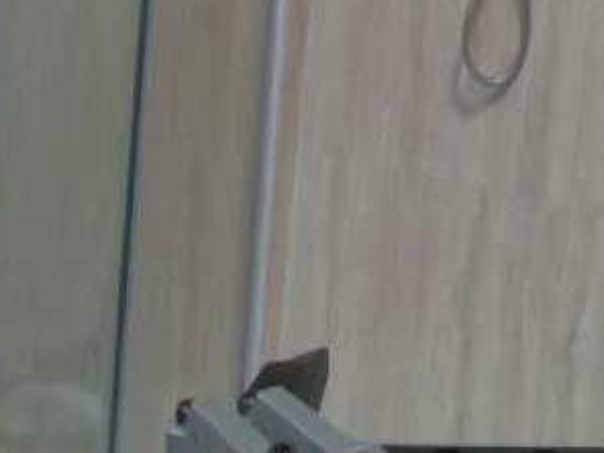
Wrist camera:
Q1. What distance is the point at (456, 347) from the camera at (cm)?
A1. 122.0 cm

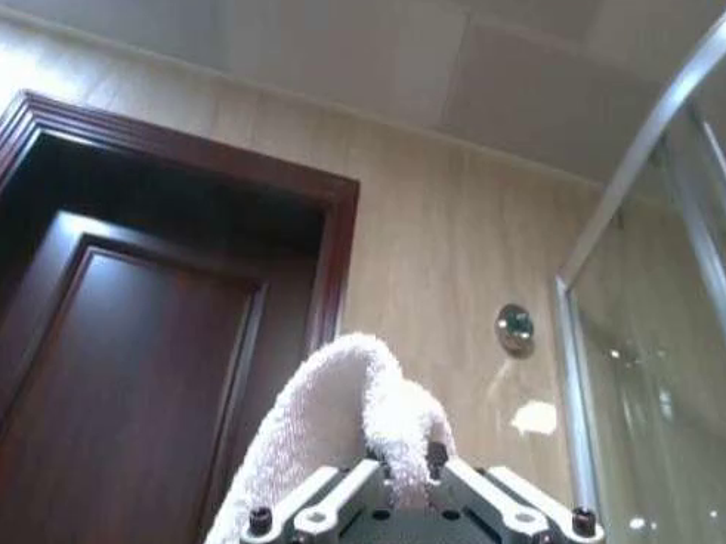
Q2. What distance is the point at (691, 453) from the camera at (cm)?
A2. 73.0 cm

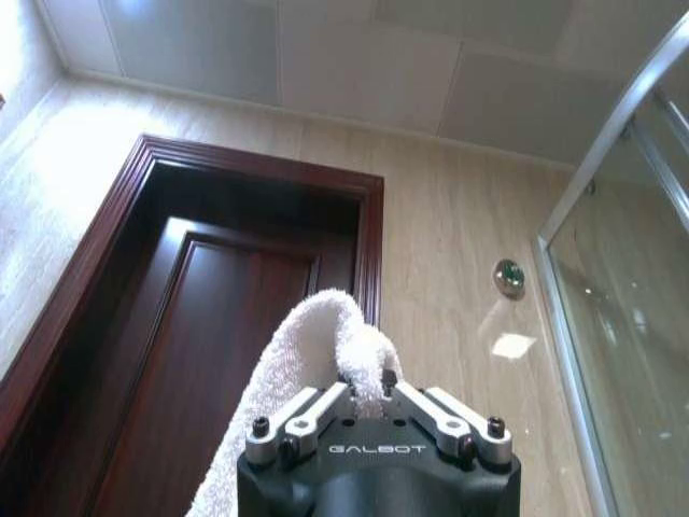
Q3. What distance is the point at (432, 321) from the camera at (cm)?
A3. 95.9 cm

